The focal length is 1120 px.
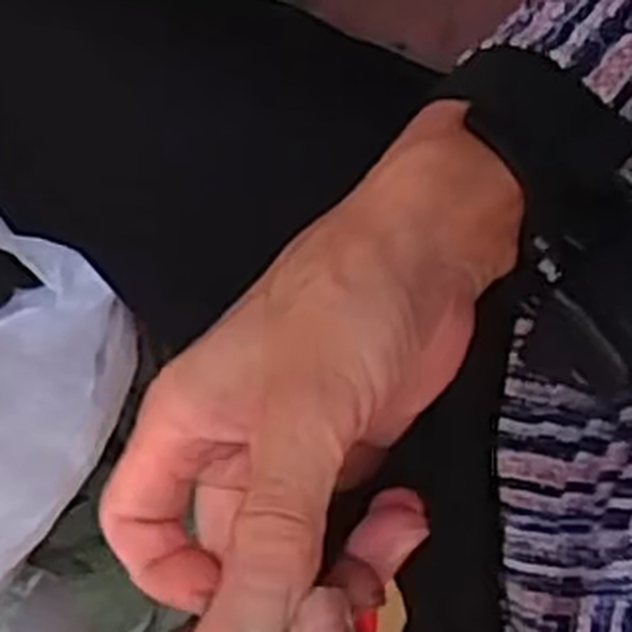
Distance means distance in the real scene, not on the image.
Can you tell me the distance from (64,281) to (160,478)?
0.766ft

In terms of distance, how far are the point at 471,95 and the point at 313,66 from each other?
190mm

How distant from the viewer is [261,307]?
11.10 inches

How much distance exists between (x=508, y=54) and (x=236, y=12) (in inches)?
8.62

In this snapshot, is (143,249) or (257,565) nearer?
(257,565)

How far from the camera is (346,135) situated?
481 mm

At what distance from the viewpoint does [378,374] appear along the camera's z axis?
0.876 ft

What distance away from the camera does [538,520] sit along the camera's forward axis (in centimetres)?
37.4

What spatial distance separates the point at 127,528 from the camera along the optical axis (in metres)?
0.297

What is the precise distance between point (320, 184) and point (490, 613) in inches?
7.81

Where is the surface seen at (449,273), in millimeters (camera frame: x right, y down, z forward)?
(34, -11, 291)

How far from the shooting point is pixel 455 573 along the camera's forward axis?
485 mm

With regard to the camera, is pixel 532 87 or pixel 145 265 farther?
pixel 145 265

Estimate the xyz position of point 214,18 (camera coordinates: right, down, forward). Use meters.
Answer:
(-0.045, -0.133, 0.494)

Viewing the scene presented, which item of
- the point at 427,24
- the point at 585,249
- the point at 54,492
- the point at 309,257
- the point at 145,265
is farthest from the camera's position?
the point at 427,24

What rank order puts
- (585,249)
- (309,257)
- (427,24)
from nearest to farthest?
(309,257) → (585,249) → (427,24)

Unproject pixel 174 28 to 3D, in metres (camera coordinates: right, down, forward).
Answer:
(-0.063, -0.129, 0.494)

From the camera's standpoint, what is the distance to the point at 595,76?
30.4 centimetres

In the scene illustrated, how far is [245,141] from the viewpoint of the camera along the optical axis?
1.602 ft

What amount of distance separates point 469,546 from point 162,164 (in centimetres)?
21.5

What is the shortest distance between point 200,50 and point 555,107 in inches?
9.16

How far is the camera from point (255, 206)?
0.500m

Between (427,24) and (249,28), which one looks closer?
(249,28)
